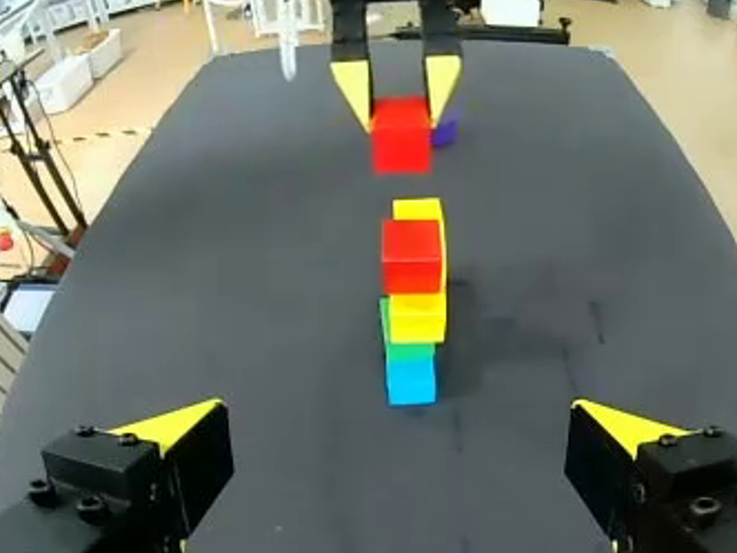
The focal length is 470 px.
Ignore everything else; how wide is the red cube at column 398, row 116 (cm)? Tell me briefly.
Maybe 3.0 centimetres.

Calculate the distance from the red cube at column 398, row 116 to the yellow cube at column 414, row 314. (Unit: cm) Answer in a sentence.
The distance is about 10.7 centimetres.

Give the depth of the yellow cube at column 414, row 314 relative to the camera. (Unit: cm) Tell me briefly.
Approximately 25.4 centimetres.

